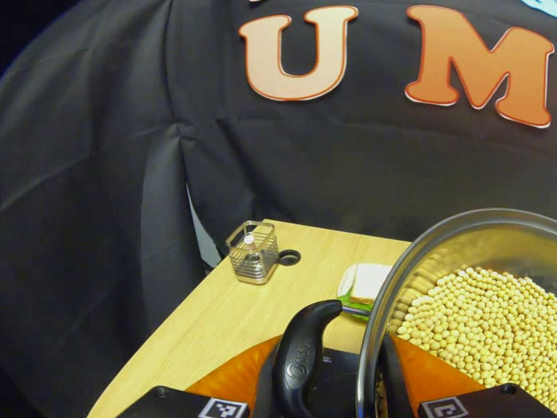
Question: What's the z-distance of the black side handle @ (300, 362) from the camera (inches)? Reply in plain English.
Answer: From the viewpoint of this photo, the black side handle @ (300, 362) is 3.7 inches away.

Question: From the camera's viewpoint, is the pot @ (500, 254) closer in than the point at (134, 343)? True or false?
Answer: true

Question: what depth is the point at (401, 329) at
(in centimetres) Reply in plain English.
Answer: In camera coordinates, the point at (401, 329) has a depth of 14.0 centimetres.

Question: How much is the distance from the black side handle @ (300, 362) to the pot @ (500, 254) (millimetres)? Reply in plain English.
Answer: distance from the black side handle @ (300, 362) to the pot @ (500, 254) is roughly 200 millimetres

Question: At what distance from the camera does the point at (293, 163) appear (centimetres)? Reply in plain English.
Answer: The range from the camera to the point at (293, 163) is 65.7 centimetres.

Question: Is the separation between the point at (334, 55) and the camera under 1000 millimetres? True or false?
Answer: true

